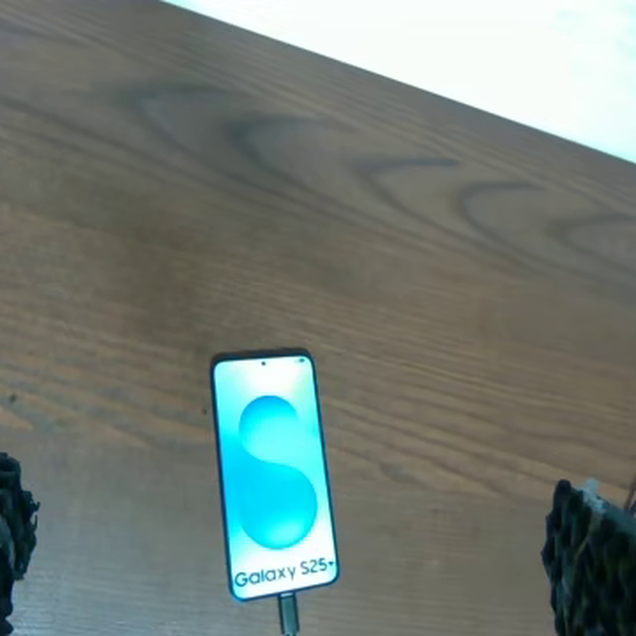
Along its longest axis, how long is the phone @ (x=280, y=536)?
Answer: 16.1cm
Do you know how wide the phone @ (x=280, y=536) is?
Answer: 7.5cm
